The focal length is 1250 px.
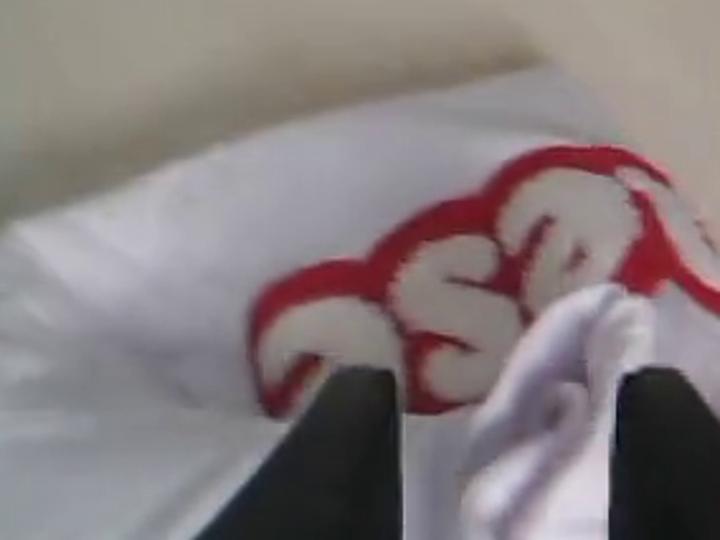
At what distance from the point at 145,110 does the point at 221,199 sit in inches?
2.55

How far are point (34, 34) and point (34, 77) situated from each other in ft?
0.064

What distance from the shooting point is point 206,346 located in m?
0.338

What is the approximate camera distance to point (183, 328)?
342mm

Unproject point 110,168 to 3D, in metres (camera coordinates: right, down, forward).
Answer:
(-0.077, -0.032, 0.398)

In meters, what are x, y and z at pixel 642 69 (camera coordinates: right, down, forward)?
(0.089, -0.063, 0.385)

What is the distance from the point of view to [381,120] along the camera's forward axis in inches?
14.43

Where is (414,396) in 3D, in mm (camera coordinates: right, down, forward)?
(14, 31, 313)

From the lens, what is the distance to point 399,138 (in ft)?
1.186

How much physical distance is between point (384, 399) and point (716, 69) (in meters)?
0.300

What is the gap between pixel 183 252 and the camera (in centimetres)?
35.4

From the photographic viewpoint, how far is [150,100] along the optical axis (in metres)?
0.411

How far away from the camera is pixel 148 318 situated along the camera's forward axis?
13.59 inches

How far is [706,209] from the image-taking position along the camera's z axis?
35.0cm

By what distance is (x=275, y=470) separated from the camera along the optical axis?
99 millimetres
